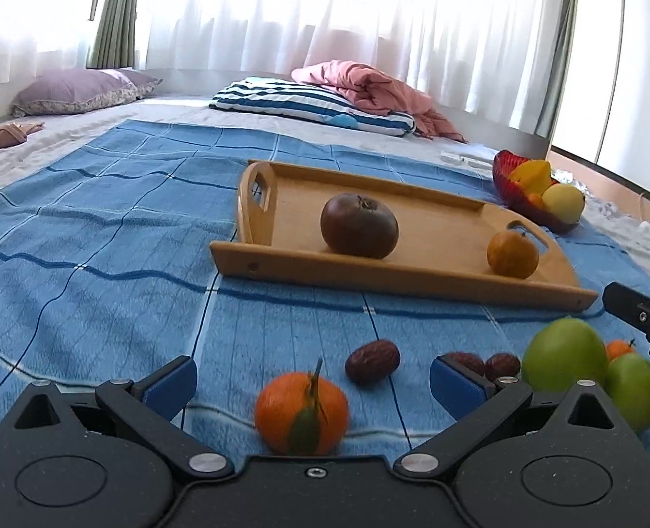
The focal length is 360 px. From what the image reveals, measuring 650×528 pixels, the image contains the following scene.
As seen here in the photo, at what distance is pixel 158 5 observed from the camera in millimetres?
1256

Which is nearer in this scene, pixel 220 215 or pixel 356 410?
pixel 356 410

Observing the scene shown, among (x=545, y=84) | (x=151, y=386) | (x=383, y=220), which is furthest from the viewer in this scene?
(x=545, y=84)

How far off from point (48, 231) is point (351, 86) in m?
1.088

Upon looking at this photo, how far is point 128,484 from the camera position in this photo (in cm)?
4.7

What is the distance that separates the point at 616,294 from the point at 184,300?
0.265 metres

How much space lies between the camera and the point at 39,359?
14.4cm

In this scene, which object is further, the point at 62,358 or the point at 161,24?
the point at 161,24

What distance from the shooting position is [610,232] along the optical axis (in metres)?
0.669

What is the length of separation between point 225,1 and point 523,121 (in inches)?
64.61

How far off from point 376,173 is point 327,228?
354mm

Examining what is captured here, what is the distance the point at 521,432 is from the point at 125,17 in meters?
1.849

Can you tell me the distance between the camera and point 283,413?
0.428 feet

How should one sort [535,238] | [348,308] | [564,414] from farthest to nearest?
[535,238] → [348,308] → [564,414]

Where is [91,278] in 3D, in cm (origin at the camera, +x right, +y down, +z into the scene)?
(-16.3, 0.9, 21.5)

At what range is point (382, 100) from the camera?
113.5 cm

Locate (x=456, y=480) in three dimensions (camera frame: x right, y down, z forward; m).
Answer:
(0.024, 0.039, 0.053)

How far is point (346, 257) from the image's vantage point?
0.256 m

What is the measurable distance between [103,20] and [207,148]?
1.273 m

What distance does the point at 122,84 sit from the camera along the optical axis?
1.155 meters

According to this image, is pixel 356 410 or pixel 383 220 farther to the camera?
pixel 383 220

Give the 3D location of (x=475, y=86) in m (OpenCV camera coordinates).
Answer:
(0.773, -0.909, 1.574)

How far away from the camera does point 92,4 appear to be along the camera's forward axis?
1.081 metres
